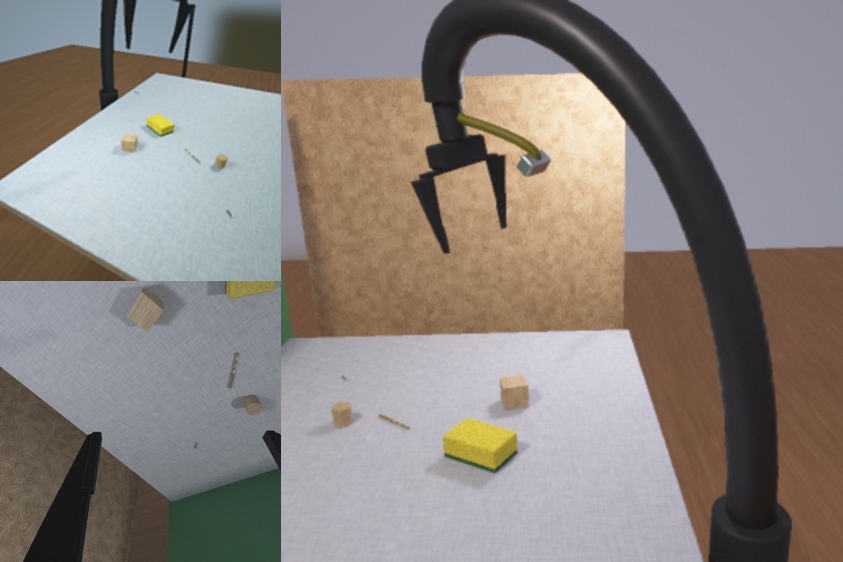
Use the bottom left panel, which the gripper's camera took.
### Find which of the block located at <145, 310> and the cylinder is closer to the robot's fingertips.
the block

### do i go right to grab the drill bit?
yes

### Give me the range from the camera to the drill bit. [mm]
410 millimetres

